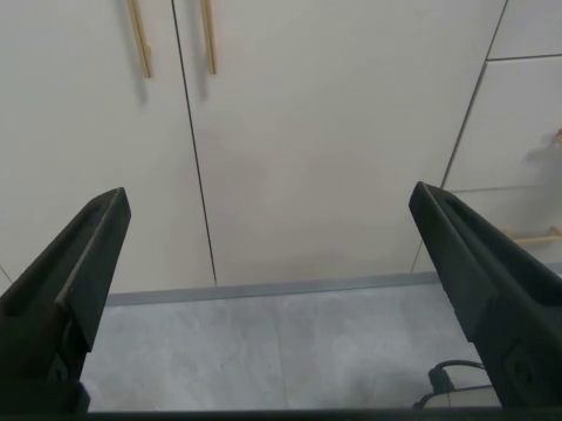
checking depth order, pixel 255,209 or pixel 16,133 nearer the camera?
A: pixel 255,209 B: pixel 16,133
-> B
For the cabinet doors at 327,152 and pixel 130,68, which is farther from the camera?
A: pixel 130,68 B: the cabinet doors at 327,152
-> B
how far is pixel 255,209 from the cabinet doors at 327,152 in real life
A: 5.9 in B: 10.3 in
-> A
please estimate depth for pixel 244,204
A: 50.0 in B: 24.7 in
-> B
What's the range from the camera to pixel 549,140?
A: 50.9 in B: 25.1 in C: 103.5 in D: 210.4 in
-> B
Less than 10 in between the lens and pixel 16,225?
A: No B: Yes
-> A
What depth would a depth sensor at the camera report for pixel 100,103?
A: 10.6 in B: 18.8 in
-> B
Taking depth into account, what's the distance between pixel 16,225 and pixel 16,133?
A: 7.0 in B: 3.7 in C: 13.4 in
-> A
